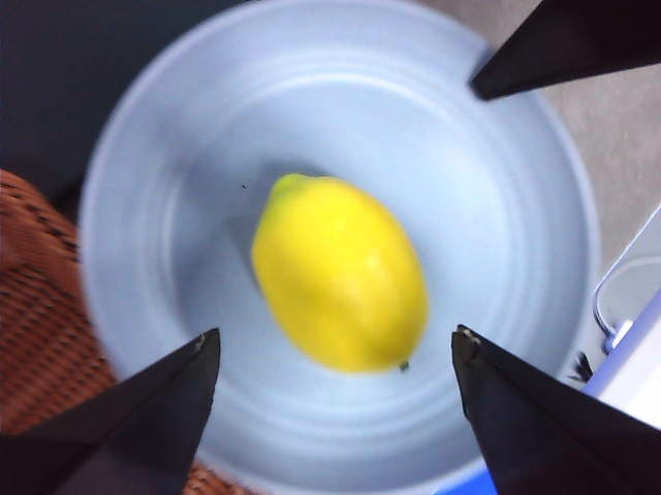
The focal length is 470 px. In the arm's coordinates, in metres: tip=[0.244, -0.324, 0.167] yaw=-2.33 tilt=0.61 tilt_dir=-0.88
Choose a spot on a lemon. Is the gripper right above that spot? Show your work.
Lemon: pixel (336, 263)
Spot straight below the gripper: (326, 350)
Error right in the image ≈ 0.003 m
Error up in the image ≈ 0.035 m
Image right, in the arm's axes = (cos(yaw), sin(yaw)) = (cos(-2.33), sin(-2.33)) = (-0.688, -0.725)
Image up, in the arm's axes = (-sin(yaw), cos(yaw)) = (0.725, -0.688)
Move = error right * image right + error up * image up = 0.003 * (-0.688, -0.725) + 0.035 * (0.725, -0.688) = (0.023, -0.026) m
Target = tip + move = (0.244, -0.324) + (0.023, -0.026) = (0.267, -0.350) m
Length of the move = sqrt(0.023^2 + (-0.026)^2) = 0.035 m
Lined up (within 0.02 m)? 0.035 >= 0.02, so no
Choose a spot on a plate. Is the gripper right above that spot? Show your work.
Plate: pixel (347, 90)
Spot straight below the gripper: (326, 350)
Error right in the image ≈ 0.010 m
Error up in the image ≈ 0.124 m
Image right, in the arm's axes = (cos(yaw), sin(yaw)) = (cos(-2.33), sin(-2.33)) = (-0.688, -0.725)
Image up, in the arm's axes = (-sin(yaw), cos(yaw)) = (0.725, -0.688)
Move = error right * image right + error up * image up = 0.010 * (-0.688, -0.725) + 0.124 * (0.725, -0.688) = (0.083, -0.093) m
Target = tip + move = (0.244, -0.324) + (0.083, -0.093) = (0.327, -0.417) m
Length of the move = sqrt(0.083^2 + (-0.093)^2) = 0.125 m
Lined up (within 0.02 m)? 0.125 >= 0.02, so no
